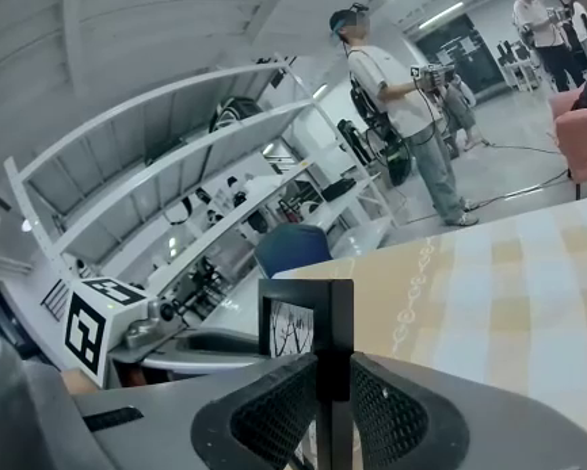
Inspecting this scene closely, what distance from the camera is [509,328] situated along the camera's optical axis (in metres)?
0.090

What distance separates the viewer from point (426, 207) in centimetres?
185.7

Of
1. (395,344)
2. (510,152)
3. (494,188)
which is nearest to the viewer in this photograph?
(395,344)

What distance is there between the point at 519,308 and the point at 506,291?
0.021m

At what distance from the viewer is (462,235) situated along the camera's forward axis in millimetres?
197

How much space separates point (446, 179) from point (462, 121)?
199.6 cm

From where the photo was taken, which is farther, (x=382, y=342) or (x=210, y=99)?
(x=210, y=99)

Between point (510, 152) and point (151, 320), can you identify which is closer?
point (151, 320)

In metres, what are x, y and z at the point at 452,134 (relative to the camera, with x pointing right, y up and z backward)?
(2.179, 1.515, -2.262)

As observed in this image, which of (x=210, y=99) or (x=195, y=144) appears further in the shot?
(x=210, y=99)

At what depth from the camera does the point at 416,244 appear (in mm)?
252

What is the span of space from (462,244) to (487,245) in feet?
0.101

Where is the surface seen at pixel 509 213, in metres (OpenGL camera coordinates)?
(1.502, 0.201, -0.974)

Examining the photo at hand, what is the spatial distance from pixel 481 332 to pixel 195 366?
22.1 cm

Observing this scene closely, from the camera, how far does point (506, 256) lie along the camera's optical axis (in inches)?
5.17

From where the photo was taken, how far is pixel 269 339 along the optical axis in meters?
0.158

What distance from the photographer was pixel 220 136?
111.8 centimetres

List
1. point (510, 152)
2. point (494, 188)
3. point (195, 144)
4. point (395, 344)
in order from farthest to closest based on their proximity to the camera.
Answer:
point (510, 152), point (494, 188), point (195, 144), point (395, 344)

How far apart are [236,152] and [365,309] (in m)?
1.632

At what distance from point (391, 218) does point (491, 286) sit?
1.891 m

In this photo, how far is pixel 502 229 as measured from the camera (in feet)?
0.509

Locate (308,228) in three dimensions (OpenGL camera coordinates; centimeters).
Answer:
(8.5, 4.0, -118.6)

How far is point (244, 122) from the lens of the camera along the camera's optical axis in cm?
122.4
